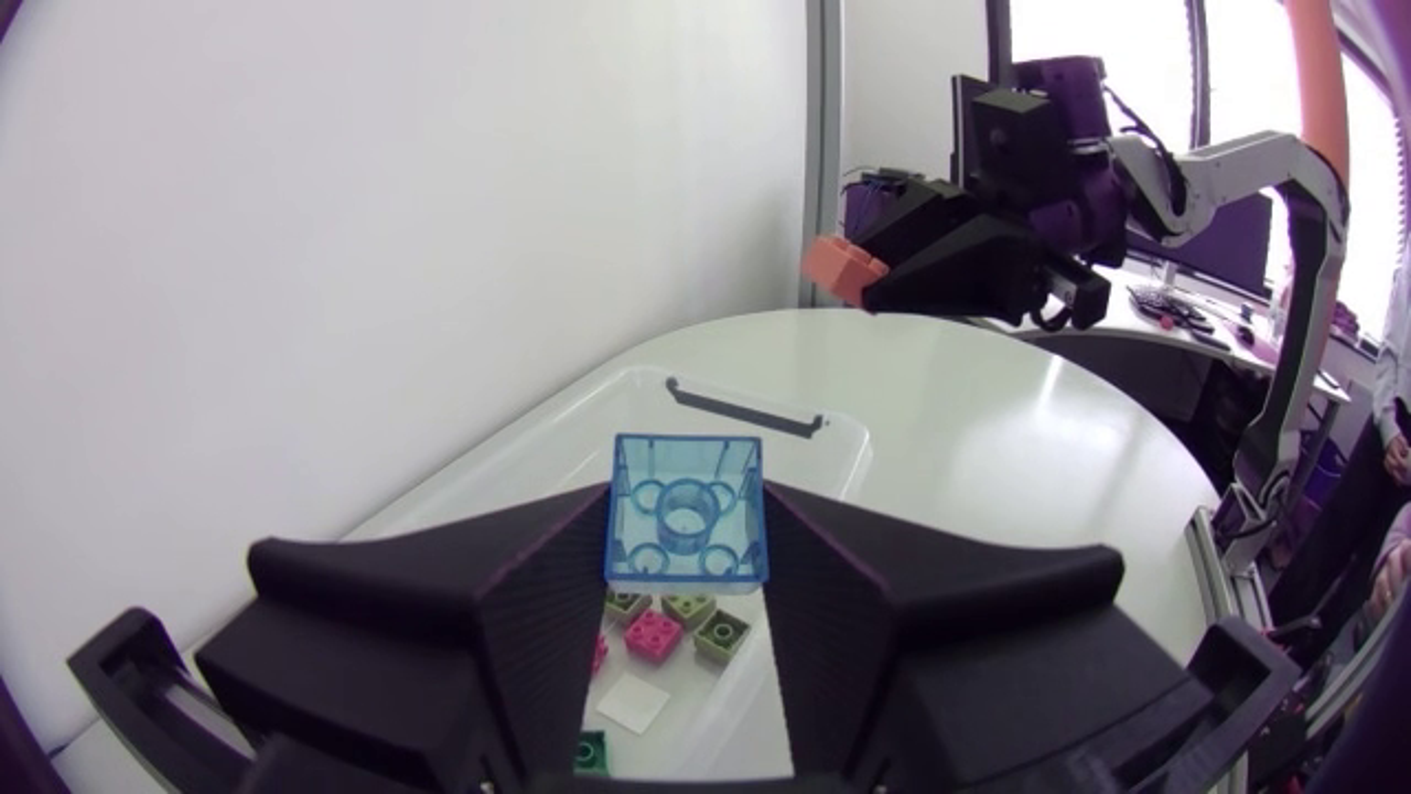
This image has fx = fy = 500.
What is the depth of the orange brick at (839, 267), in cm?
22.5
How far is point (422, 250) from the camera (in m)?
0.483
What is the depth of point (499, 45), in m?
0.487
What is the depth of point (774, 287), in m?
1.477
